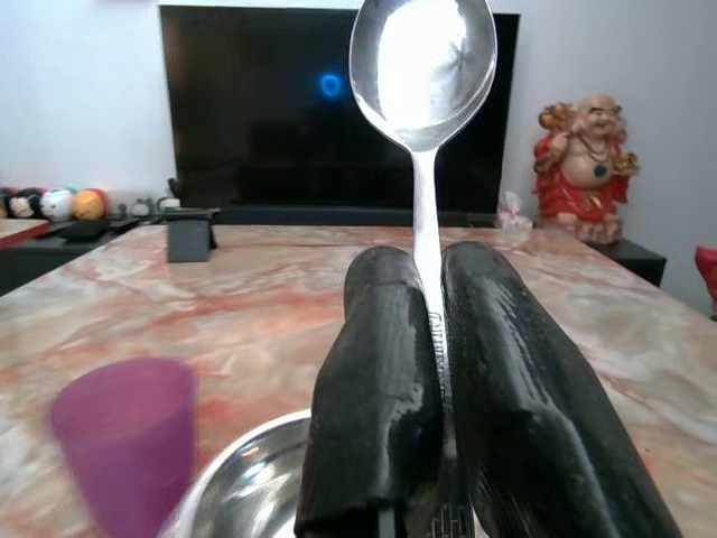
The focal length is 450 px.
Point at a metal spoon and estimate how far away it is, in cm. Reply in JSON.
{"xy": [425, 67], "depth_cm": 12.5}
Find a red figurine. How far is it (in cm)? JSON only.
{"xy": [584, 163], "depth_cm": 121.1}
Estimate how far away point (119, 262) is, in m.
0.64
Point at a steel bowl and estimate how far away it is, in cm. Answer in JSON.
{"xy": [253, 489], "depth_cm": 21.1}
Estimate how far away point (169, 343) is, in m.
0.41
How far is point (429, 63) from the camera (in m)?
0.12
